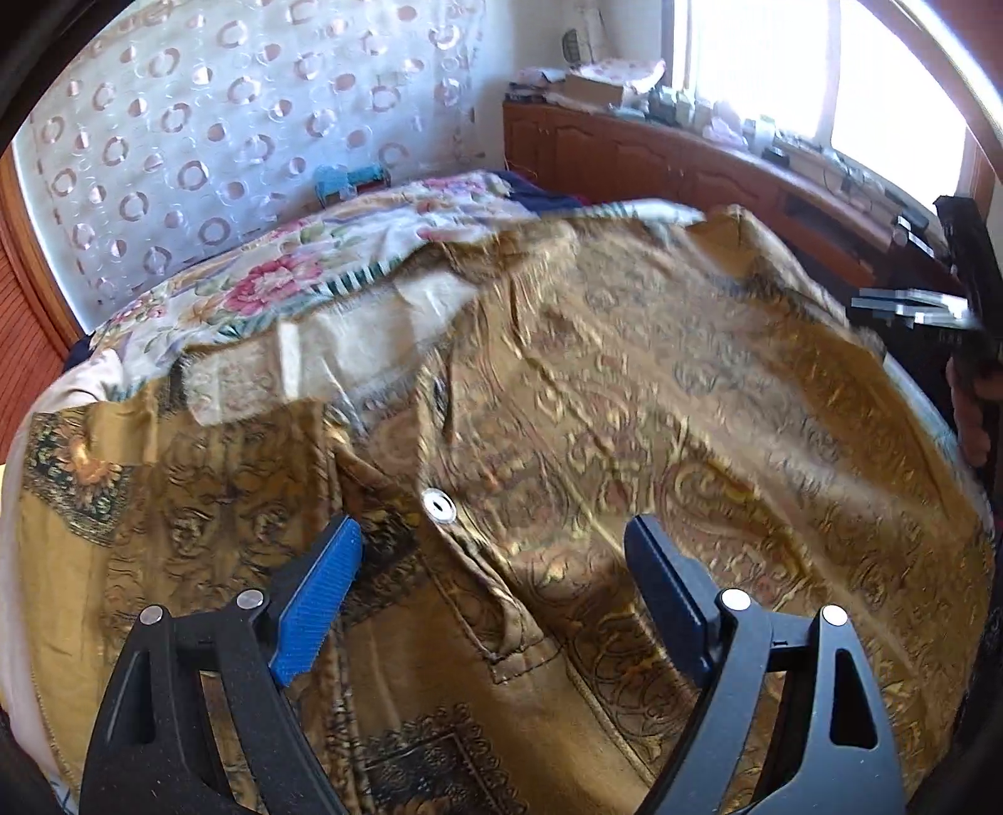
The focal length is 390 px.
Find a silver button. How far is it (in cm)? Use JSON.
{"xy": [438, 504], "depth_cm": 12.2}
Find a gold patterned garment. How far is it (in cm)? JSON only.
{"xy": [627, 439], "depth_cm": 15.3}
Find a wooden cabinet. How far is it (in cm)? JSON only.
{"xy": [657, 157], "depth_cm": 100.1}
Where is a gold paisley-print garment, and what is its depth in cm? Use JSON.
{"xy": [627, 407], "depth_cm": 16.5}
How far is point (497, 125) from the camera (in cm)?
152.6
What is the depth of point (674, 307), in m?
0.214
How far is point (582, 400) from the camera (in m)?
0.165
